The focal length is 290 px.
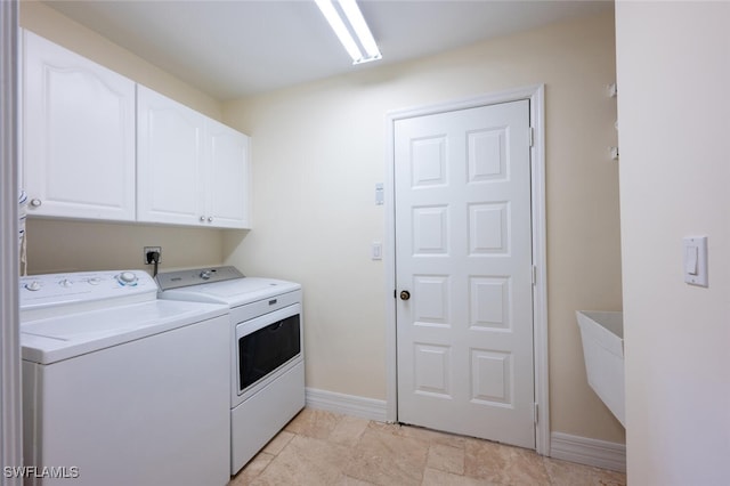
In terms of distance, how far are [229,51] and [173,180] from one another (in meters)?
0.92

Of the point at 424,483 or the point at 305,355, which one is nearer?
the point at 424,483

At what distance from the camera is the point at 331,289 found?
2209 mm

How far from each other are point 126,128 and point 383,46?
1.56 meters

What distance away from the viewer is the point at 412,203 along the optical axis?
6.50ft

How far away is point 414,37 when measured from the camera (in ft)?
5.84

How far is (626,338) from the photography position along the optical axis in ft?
3.29

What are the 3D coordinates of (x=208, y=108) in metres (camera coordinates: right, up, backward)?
(-1.30, 1.11, -2.43)

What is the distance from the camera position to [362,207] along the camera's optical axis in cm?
211

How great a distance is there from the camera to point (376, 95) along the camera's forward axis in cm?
208

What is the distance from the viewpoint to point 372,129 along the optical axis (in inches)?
82.0

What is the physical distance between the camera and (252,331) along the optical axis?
1.71 metres

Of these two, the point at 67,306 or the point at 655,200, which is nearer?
the point at 655,200

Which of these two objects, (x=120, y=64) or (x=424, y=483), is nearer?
(x=424, y=483)

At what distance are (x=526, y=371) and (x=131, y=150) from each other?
2.57m

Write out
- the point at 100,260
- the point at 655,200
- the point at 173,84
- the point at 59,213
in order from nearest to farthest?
the point at 655,200 → the point at 59,213 → the point at 100,260 → the point at 173,84

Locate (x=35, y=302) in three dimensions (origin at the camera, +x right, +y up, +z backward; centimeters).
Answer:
(-136, -25, -121)

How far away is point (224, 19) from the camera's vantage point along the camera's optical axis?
1637 millimetres

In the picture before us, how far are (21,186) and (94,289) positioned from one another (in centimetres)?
53

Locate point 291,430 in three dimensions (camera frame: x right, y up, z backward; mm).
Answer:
(-493, -1258, -1964)

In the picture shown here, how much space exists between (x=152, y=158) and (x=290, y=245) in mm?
1037

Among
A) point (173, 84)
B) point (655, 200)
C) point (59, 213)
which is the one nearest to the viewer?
point (655, 200)

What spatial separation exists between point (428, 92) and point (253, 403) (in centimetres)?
223
